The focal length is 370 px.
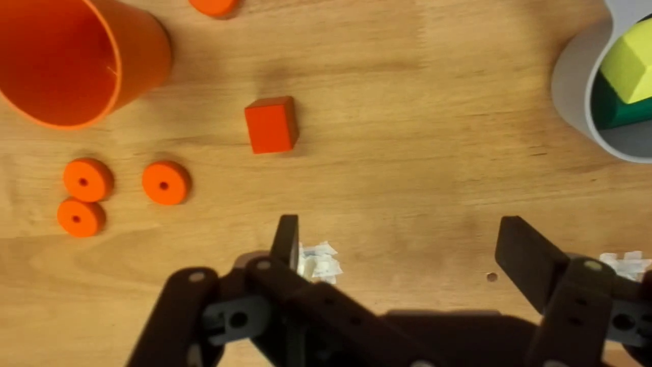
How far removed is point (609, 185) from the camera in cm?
28.1

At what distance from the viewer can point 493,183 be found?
28.8 cm

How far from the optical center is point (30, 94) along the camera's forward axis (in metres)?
0.21

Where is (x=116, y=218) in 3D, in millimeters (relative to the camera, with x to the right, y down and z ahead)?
(-184, 29, 326)

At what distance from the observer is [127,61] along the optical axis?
0.648 ft

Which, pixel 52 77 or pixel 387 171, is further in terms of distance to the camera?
pixel 387 171

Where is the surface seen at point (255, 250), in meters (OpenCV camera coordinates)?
(-0.063, 0.057, 0.328)

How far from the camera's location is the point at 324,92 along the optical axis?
0.27m

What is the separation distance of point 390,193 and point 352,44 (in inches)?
4.57

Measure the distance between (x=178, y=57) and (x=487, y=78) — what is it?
0.22 metres

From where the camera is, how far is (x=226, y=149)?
0.29 metres

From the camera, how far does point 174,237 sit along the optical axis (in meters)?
0.33

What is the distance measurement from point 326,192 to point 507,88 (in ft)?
0.50

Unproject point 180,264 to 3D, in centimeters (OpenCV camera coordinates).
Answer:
(-13.4, 7.2, 34.0)

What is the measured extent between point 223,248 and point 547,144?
0.895ft

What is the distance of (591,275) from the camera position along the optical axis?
0.11 metres

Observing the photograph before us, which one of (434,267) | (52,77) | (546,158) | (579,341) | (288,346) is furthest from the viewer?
(434,267)

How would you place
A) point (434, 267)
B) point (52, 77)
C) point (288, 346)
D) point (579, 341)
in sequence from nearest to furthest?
point (579, 341)
point (288, 346)
point (52, 77)
point (434, 267)

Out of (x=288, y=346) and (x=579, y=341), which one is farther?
(x=288, y=346)

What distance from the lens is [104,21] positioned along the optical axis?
183 millimetres

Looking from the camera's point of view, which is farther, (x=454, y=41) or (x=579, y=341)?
(x=454, y=41)

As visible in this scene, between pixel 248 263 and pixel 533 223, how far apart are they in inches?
10.32

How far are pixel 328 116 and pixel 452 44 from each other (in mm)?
98
